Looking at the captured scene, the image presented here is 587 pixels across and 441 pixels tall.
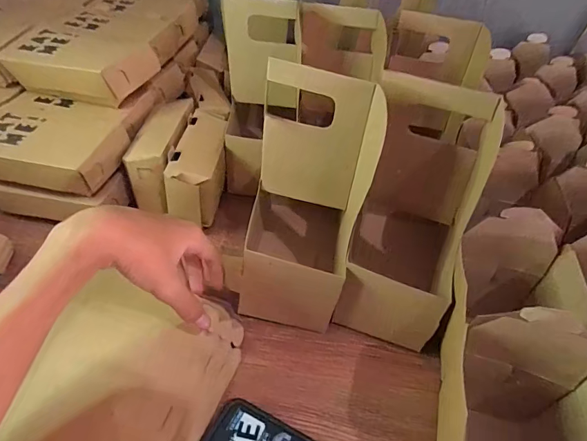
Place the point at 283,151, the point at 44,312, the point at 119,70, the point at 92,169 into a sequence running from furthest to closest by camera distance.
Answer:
the point at 119,70, the point at 92,169, the point at 283,151, the point at 44,312

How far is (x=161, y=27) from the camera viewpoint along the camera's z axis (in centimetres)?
56.1

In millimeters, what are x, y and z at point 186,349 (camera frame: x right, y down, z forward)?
(-95, 113, 347)

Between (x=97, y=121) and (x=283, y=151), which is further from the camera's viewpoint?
(x=97, y=121)

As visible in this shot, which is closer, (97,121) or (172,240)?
(172,240)

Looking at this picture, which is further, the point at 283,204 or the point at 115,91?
the point at 283,204

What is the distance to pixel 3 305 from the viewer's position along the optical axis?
0.244 metres

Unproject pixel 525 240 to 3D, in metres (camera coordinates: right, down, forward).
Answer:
(0.204, 0.017, 0.347)

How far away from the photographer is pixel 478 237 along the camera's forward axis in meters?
0.364

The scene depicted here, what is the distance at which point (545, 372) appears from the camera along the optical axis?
28.3 centimetres

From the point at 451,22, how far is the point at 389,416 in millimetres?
424

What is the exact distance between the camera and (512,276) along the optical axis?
375 mm

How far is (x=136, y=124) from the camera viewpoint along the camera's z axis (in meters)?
0.509

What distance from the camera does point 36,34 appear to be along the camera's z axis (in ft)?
1.651

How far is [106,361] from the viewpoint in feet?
1.037

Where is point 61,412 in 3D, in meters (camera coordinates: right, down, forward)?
(-0.173, 0.143, 0.294)

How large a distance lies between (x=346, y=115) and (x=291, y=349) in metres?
0.227

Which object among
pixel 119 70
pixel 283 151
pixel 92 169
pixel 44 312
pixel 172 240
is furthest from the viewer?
pixel 119 70

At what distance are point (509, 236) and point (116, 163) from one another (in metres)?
0.418

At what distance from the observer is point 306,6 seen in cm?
47.0

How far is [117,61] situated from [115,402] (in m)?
0.378

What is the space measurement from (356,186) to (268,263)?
0.376ft

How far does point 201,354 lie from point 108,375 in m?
0.077
